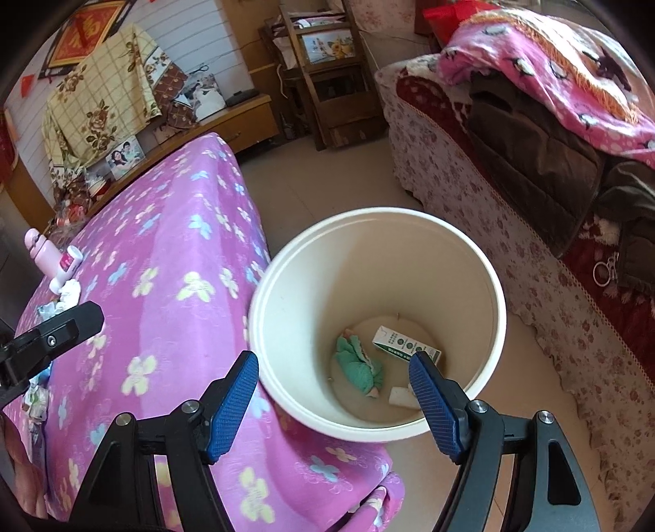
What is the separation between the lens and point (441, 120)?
407mm

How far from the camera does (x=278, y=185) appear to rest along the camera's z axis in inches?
44.70

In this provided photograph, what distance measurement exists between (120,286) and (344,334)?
37.7cm

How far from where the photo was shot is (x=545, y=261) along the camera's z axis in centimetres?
32.5

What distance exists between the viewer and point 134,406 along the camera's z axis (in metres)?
0.130

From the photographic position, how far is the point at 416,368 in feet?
0.331

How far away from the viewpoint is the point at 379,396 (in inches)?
15.69

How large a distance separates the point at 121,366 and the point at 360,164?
46.55 inches

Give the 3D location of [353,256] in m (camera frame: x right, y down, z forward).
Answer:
(0.032, -0.048, 0.355)

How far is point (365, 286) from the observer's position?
400mm

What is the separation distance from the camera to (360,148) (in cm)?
118.3

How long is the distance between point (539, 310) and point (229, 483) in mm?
602

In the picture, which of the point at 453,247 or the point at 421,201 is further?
the point at 421,201

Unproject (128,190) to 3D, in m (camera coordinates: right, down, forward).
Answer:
(-0.594, -0.295, 0.523)

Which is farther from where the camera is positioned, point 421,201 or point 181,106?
point 181,106

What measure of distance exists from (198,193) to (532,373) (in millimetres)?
758

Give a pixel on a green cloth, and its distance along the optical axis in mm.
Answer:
(360, 366), 420 mm

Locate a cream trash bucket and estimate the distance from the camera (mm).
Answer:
[485, 264], 224 mm
